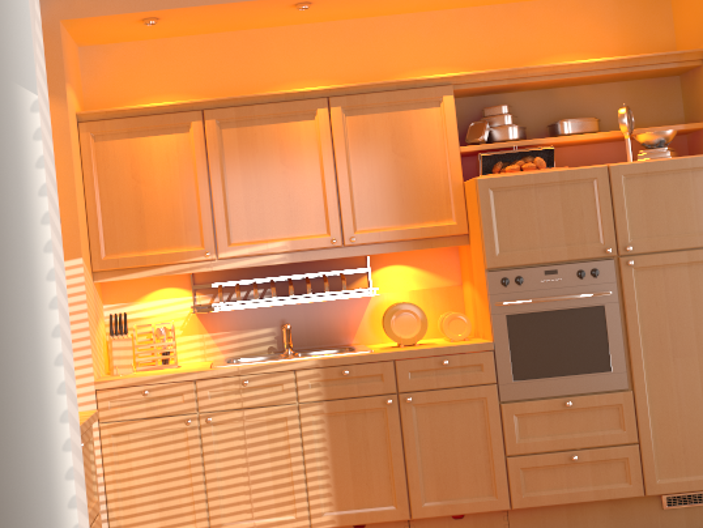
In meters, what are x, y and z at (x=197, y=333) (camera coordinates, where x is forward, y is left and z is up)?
(5.76, 0.77, -0.35)

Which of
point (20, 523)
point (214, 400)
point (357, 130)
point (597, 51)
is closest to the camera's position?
point (20, 523)

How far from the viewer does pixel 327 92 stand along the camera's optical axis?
5.52m

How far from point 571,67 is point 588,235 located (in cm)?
85

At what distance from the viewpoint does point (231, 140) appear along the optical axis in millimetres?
5474

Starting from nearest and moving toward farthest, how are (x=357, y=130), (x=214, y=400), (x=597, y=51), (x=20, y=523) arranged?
(x=20, y=523) → (x=214, y=400) → (x=357, y=130) → (x=597, y=51)

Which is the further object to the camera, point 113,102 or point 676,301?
point 113,102

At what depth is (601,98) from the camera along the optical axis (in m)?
5.97

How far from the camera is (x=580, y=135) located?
5653mm

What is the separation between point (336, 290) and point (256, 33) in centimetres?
136

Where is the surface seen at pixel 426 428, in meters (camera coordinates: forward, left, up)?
(5.27, -0.33, -0.73)

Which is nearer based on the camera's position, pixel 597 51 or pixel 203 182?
pixel 203 182

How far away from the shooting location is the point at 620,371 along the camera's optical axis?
5351 mm

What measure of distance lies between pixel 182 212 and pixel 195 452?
3.71 feet

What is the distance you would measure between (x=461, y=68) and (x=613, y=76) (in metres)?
0.73

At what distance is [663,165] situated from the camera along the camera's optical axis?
538 cm

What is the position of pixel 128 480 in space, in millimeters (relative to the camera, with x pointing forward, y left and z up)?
(5143, 998, -970)

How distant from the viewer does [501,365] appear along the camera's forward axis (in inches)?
209

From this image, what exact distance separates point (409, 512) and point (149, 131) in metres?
2.13

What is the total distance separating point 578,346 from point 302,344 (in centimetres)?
134

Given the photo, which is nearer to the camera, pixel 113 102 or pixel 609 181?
pixel 609 181

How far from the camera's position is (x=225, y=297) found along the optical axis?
5783mm

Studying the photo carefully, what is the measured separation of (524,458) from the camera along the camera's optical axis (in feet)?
17.4
